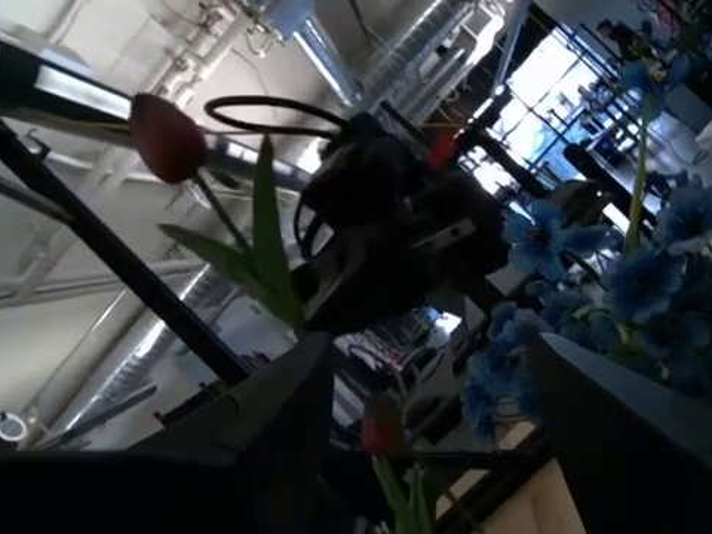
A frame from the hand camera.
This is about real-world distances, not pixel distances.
The Euclidean distance from point x=34, y=374 to point x=448, y=383 measures 13.4 feet.
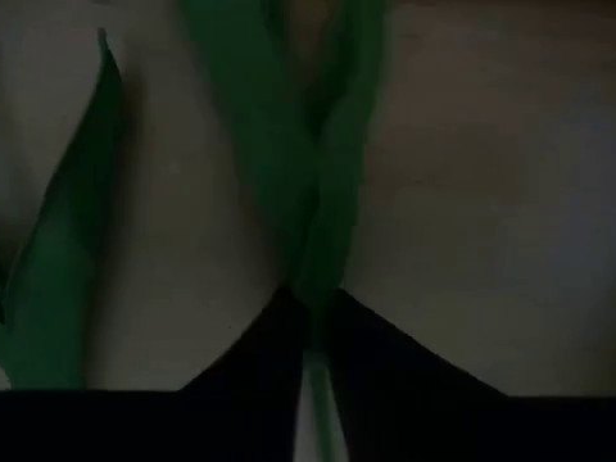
The Euclidean distance from point x=93, y=137 to point x=610, y=309 measures 0.4 feet.
